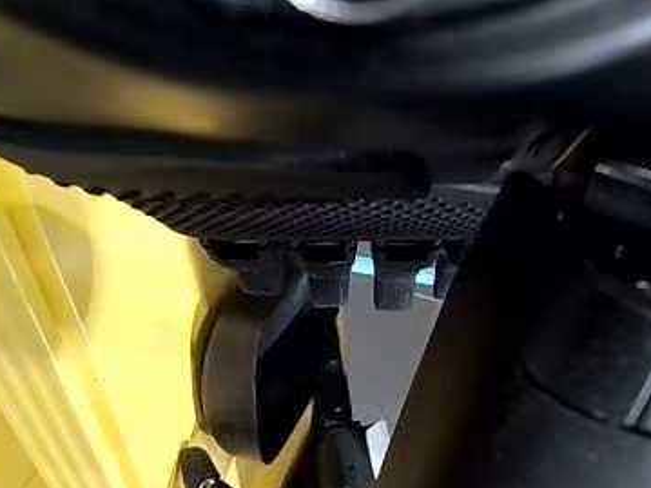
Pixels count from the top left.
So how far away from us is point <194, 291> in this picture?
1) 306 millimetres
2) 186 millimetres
1
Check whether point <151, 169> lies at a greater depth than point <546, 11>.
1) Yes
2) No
1
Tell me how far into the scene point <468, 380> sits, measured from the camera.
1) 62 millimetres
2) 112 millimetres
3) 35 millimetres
1
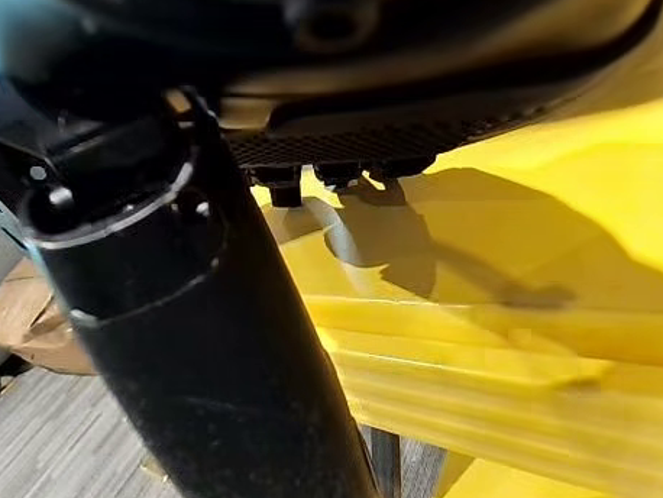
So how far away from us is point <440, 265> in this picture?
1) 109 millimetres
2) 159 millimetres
2
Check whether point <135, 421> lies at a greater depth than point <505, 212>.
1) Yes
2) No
2
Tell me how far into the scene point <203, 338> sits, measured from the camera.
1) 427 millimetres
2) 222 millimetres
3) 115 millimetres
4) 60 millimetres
4
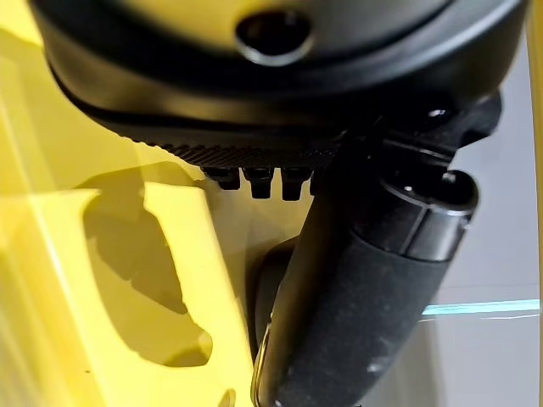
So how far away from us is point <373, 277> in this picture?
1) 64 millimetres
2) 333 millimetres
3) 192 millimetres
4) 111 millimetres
1
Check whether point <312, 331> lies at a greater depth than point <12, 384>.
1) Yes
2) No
2
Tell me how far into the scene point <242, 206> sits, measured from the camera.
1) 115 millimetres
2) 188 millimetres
2
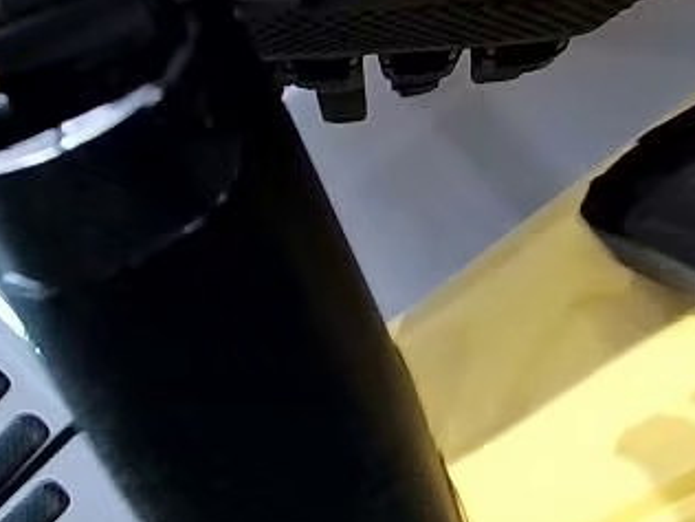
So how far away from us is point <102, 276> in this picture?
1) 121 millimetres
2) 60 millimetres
2
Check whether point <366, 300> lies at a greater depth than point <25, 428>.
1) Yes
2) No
2
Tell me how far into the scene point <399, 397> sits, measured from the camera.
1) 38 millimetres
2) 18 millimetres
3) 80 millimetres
3
